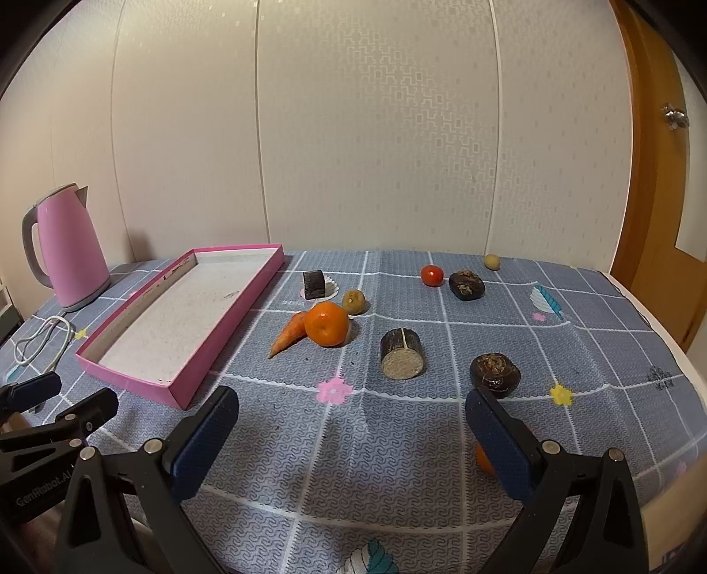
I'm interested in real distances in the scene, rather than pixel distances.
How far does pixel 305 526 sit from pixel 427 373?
15.5 centimetres

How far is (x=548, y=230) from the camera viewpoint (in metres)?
0.394

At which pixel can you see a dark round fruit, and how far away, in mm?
[494,368], 191 mm

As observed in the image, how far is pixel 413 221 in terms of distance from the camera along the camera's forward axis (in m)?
0.424

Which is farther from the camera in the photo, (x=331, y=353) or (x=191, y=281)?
(x=191, y=281)

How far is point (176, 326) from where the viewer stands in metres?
0.281

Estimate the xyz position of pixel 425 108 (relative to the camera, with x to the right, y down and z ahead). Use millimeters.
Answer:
(112, -302, 320)

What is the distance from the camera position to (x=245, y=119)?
1.139 feet

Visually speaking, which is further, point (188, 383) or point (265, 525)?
point (188, 383)

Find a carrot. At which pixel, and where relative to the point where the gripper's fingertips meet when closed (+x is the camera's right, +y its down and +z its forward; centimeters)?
(290, 333), offset (-5.9, -1.2, 12.5)

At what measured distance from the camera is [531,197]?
36.9cm

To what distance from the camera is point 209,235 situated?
466 mm

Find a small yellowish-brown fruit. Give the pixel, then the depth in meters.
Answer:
(354, 301), 0.286 meters

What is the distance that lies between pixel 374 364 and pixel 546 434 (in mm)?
161

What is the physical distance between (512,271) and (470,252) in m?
0.088

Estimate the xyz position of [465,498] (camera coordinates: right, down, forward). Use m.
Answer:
(0.071, 0.119, 0.128)

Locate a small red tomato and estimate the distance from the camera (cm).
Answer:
[432,275], 33.5 cm

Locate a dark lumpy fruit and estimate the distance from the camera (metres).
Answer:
(467, 285), 0.307 metres

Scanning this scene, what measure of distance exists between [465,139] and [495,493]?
0.446 meters

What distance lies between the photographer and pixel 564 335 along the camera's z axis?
24.3 cm

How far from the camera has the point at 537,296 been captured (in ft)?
1.034

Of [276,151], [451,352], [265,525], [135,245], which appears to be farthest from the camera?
[135,245]

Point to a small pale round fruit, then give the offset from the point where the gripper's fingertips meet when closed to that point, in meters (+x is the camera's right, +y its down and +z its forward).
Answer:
(491, 261), offset (0.216, -0.109, 0.250)
